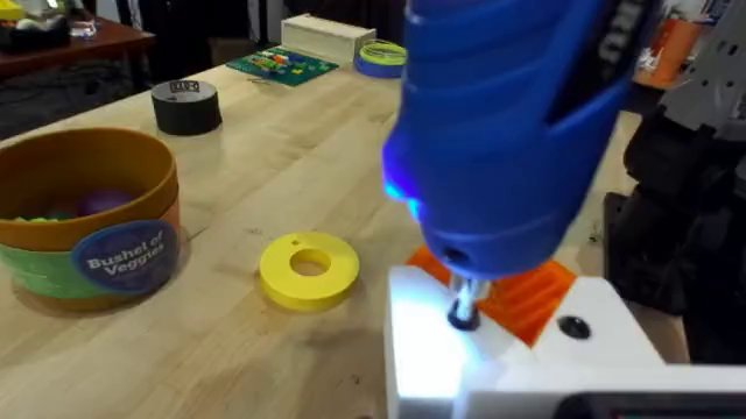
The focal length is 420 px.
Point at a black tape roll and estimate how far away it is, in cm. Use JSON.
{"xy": [184, 98], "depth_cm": 58.7}
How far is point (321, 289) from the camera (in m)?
0.360
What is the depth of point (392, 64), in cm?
88.3
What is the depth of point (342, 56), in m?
0.943
